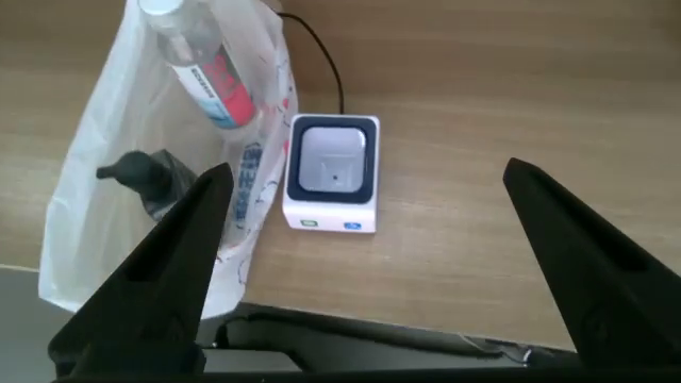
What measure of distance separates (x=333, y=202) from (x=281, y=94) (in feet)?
0.480

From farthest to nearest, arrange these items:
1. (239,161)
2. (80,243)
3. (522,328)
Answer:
(239,161) > (522,328) > (80,243)

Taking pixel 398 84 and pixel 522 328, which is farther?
pixel 398 84

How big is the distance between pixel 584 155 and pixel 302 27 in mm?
414

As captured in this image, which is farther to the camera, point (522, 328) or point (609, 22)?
point (609, 22)

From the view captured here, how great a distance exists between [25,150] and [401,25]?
0.545 meters

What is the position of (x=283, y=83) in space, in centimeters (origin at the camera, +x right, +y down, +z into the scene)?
(-6.5, -12.4, 40.1)

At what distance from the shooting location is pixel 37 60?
51.6cm

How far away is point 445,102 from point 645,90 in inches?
9.94

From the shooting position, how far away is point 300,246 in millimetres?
390

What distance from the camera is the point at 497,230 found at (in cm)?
38.3

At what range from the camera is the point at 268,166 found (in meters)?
0.368

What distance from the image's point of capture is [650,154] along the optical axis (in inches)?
15.90

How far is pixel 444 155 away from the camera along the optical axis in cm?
42.0

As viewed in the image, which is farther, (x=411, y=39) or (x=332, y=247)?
(x=411, y=39)

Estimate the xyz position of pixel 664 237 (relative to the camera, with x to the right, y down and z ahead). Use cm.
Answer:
(34.8, 5.1, 36.8)

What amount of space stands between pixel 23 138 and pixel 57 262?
313 millimetres

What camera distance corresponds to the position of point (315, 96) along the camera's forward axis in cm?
46.2

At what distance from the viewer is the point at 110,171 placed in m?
0.283

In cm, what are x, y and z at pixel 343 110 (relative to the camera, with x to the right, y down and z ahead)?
(0.5, -10.4, 45.0)

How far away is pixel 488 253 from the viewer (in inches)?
14.74

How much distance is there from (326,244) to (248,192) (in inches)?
4.27

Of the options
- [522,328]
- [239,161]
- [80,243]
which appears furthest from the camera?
[239,161]
